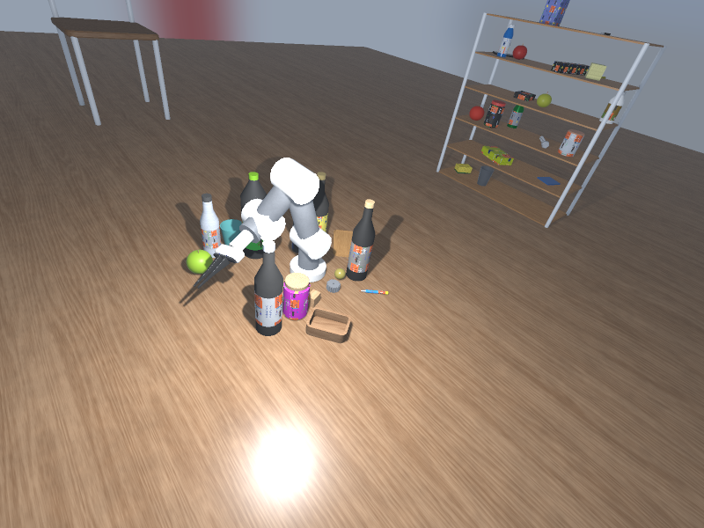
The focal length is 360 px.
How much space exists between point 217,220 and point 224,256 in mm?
223

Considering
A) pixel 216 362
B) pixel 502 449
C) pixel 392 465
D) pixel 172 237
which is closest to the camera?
pixel 392 465

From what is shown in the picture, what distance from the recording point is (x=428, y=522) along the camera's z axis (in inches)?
28.82

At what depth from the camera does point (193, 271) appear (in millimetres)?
1179

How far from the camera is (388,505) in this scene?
74.6 cm

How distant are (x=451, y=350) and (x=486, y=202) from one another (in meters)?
1.138

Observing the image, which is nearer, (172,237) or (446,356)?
(446,356)

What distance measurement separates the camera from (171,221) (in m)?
1.425

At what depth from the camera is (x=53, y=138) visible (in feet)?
6.060

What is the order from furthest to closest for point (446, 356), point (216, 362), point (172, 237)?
point (172, 237) → point (446, 356) → point (216, 362)

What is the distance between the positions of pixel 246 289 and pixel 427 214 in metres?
0.978

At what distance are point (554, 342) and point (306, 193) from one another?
36.79 inches

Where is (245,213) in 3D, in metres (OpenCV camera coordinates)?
(-0.331, -0.158, 1.128)

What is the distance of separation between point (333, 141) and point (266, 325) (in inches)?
66.73

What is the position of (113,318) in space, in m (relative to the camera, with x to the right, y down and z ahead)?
(-0.674, 0.153, 1.020)

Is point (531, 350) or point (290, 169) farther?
point (531, 350)

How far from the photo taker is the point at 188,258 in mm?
1170

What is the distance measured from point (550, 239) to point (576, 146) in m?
0.446

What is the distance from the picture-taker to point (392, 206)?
5.856 ft

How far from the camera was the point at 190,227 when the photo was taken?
1410mm

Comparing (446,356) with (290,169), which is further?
(446,356)

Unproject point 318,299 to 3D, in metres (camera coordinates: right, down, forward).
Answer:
(-0.110, 0.115, 1.170)

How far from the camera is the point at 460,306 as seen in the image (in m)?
1.266
